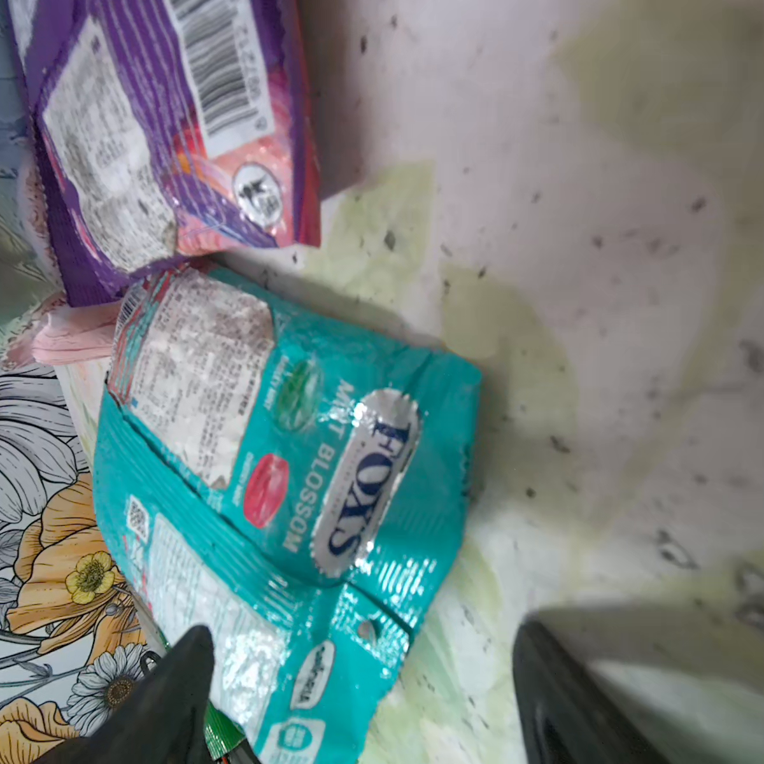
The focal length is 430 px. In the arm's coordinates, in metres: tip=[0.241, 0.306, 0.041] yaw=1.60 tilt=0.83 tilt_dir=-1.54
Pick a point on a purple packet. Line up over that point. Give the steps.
Purple packet: at (161, 132)
Spot straight below the gripper: (379, 631)
Offset right in the picture ~ -0.068 m
Offset up in the picture ~ 0.095 m
Picture right, in the arm's axes = (cos(yaw), sin(yaw)) = (cos(1.60), sin(1.60)) = (-0.029, 1.000)
Picture up, in the arm's axes = (-sin(yaw), cos(yaw)) = (-1.000, -0.029)
Move = offset right * picture right + offset up * picture up = -0.068 * (-0.029, 1.000) + 0.095 * (-1.000, -0.029) = (-0.093, -0.071) m
New position = tip + move = (0.241, 0.306) + (-0.093, -0.071) = (0.148, 0.235) m
Distance to move = sqrt((-0.093)**2 + (-0.071)**2) = 0.117 m
Lined up already (within 0.02 m)? 0.117 >= 0.02, so no
